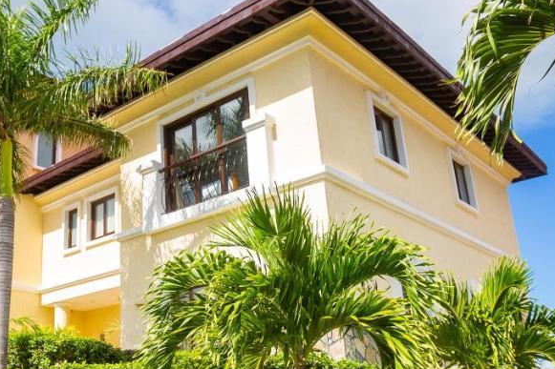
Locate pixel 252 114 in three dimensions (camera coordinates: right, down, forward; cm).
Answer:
(-52, -135, 1242)

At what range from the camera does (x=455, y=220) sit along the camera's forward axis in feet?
51.3

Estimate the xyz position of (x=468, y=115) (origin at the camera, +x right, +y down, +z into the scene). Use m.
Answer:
(1.53, -0.56, 5.69)

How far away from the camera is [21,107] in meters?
11.9

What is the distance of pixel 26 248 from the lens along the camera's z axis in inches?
694

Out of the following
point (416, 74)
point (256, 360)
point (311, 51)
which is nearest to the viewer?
point (256, 360)

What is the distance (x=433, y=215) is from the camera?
14.6 m

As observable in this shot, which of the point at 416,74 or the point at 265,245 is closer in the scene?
the point at 265,245

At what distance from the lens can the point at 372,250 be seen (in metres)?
5.18

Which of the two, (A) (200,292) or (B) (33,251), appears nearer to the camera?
(A) (200,292)

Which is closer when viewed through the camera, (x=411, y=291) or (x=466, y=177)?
(x=411, y=291)

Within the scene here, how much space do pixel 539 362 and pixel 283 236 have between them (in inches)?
164

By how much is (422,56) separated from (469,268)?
16.9ft

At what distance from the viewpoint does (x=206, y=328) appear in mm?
5014

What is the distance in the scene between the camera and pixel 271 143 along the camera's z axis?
479 inches

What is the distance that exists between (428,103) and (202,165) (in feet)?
18.2

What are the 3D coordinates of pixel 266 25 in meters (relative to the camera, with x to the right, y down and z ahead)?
(-0.27, -3.03, 12.28)

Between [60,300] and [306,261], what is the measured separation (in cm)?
1360

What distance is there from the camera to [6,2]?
11984 millimetres

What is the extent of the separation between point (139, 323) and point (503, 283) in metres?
7.92

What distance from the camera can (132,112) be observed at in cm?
1460

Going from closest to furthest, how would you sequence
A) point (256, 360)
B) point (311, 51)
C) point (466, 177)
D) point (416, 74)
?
point (256, 360) → point (311, 51) → point (416, 74) → point (466, 177)

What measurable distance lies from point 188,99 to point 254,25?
2310 millimetres
